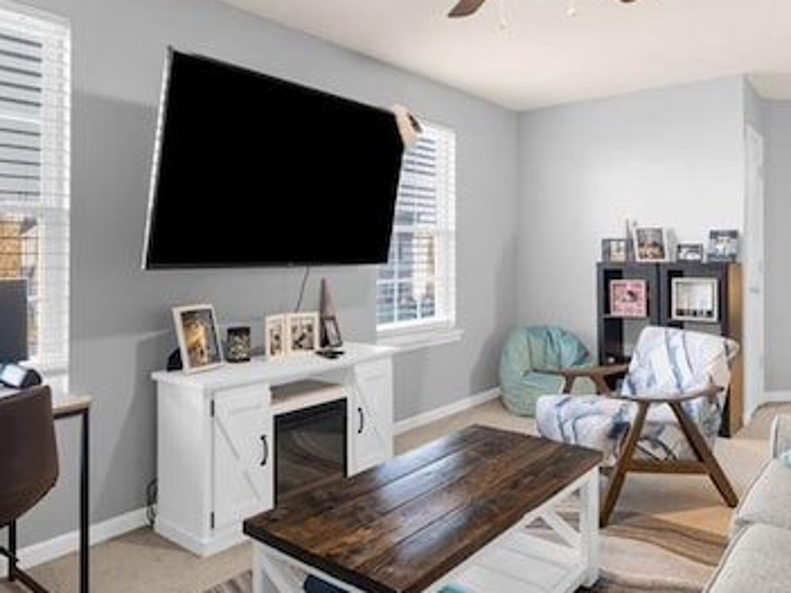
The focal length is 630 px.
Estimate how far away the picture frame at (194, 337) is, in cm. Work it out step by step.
Opposite edges: (191, 304), (203, 369)
Physical size ≈ 30.1 cm
Size in pixels = √((203 − 191)² + (369 − 304)²) = 66 px
Distance = focal length × physical size / size in pixels = 630 × 30.1 / 66 = 287.3 cm
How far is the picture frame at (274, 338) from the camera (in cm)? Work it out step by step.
Opposite edges: (276, 314), (276, 357)
Physical size ≈ 21.9 cm
Size in pixels = 357 − 314 = 43 px
Distance = focal length × physical size / size in pixels = 630 × 21.9 / 43 = 320.9 cm
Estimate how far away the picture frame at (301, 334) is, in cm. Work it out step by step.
Opposite edges: (303, 311), (303, 352)
Physical size ≈ 21.5 cm
Size in pixels = 352 − 311 = 41 px
Distance = focal length × physical size / size in pixels = 630 × 21.5 / 41 = 330.4 cm
